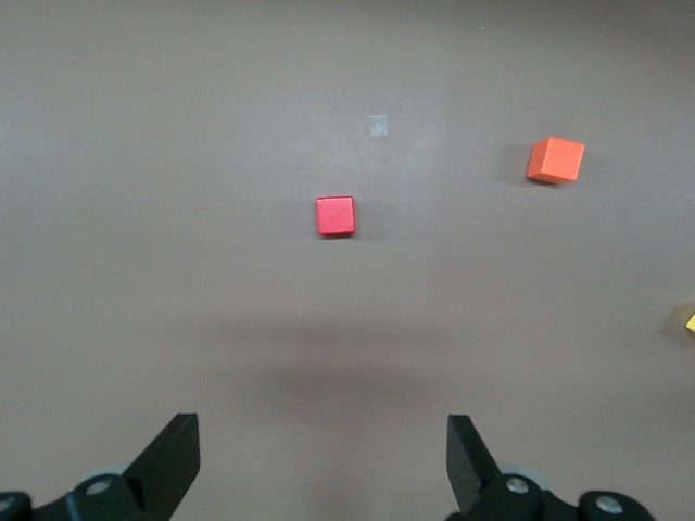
**From the wrist camera's point of view, how high or low is the red block relative to the gripper's aim?**
Just 9 cm up.

**What's the forward offset of the red block from the fingertips along the tool axis?**
40 cm in the pointing direction.

